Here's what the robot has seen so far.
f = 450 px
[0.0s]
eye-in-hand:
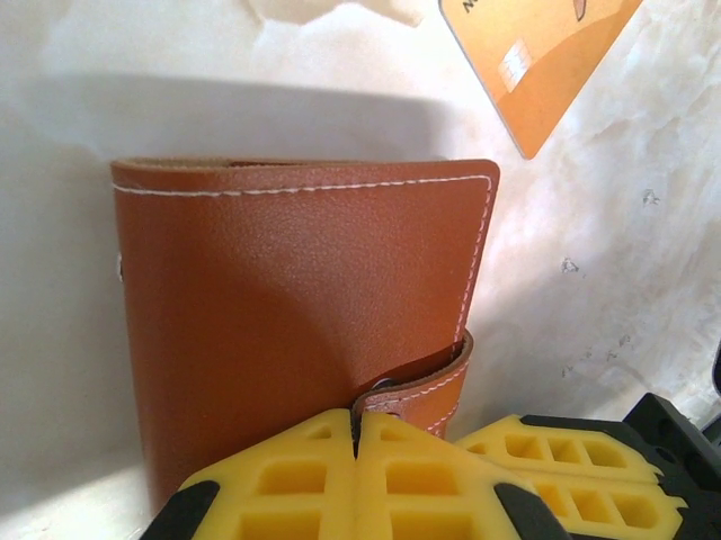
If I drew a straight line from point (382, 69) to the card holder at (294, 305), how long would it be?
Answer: 0.053 metres
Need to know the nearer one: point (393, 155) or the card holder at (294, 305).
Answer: The card holder at (294, 305)
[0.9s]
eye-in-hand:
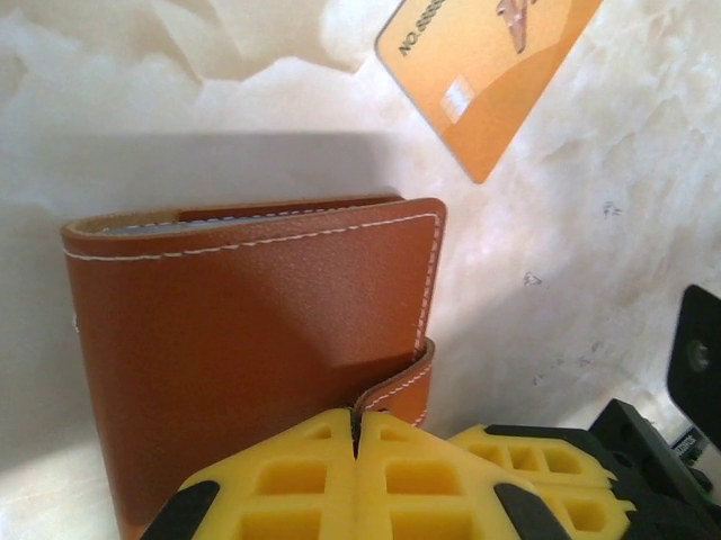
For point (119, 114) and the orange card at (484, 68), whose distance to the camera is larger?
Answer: The orange card at (484, 68)
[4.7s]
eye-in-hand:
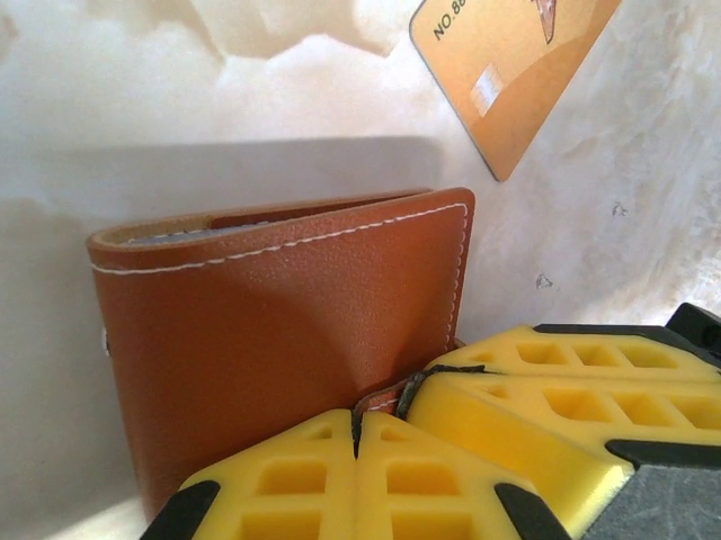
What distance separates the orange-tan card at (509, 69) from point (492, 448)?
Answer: 0.091 metres
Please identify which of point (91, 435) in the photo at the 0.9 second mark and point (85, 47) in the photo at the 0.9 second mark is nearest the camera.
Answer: Point (85, 47) in the photo at the 0.9 second mark
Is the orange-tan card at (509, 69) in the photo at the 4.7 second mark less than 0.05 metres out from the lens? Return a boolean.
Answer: False
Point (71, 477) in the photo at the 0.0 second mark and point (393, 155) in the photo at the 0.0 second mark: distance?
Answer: 0.092 metres
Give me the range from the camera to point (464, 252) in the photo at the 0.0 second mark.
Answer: 0.095 metres
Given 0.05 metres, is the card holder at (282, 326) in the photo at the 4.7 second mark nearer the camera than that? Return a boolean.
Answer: False
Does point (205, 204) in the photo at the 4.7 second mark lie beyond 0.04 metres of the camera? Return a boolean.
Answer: True
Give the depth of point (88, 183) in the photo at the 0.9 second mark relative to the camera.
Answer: 0.077 metres
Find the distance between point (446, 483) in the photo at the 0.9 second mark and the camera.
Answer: 0.070 metres
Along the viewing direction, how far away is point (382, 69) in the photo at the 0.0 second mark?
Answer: 0.091 metres
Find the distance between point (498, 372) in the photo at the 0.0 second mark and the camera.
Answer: 0.156 metres
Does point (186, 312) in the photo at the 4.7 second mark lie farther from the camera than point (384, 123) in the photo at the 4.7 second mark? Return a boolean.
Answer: False
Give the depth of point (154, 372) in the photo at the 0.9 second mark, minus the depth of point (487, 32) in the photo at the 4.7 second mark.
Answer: -0.024 metres
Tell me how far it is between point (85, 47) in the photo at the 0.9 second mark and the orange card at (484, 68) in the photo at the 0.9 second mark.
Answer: 0.095 metres
